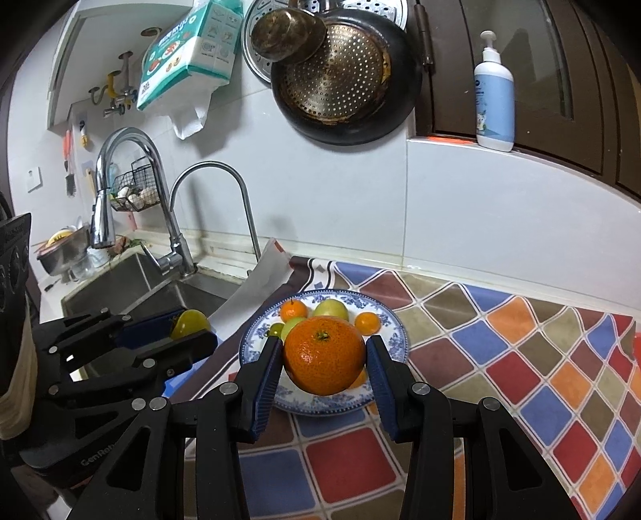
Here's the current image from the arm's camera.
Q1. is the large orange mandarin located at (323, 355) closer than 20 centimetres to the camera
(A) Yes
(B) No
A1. (A) Yes

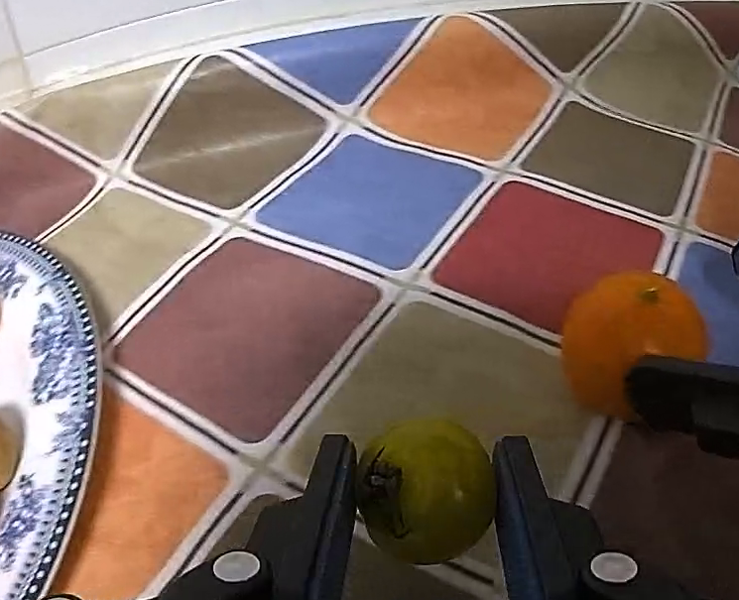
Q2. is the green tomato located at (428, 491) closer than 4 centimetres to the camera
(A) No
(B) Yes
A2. (A) No

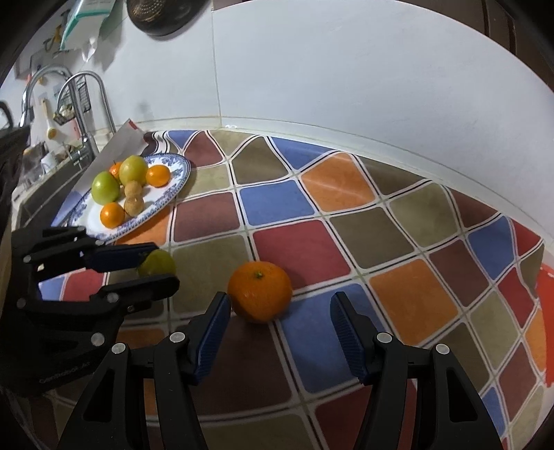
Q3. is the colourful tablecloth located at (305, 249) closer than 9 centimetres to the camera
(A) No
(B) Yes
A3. (A) No

